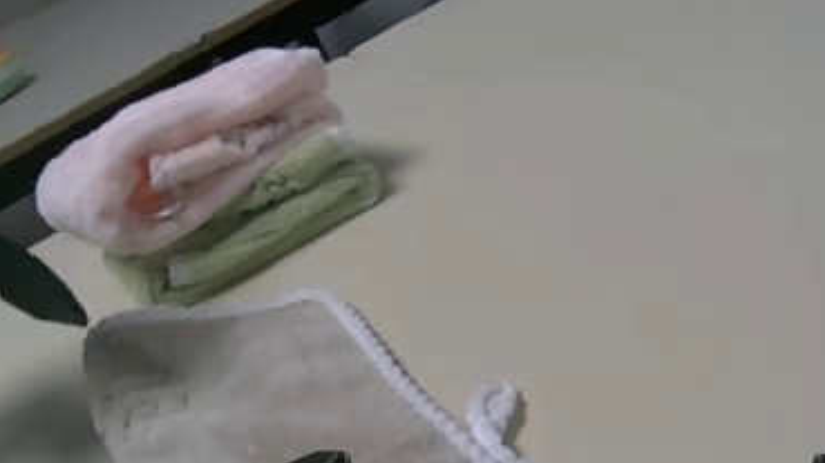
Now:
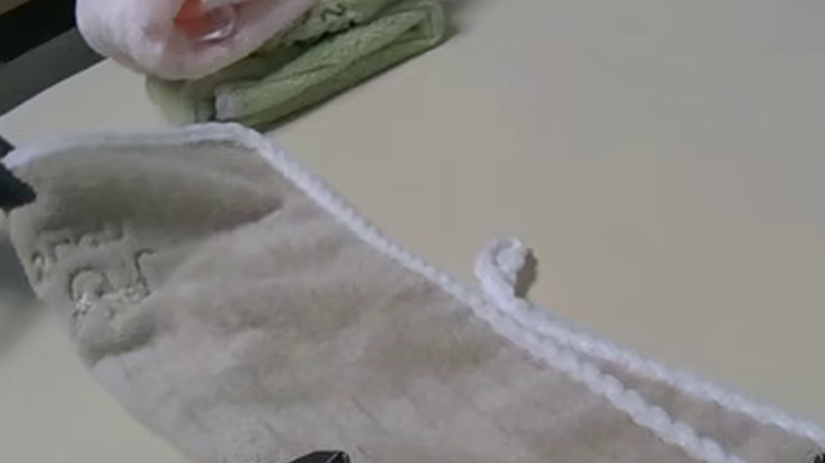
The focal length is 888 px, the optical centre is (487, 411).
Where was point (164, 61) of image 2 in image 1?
[118, 239]
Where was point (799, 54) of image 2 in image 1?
[700, 203]
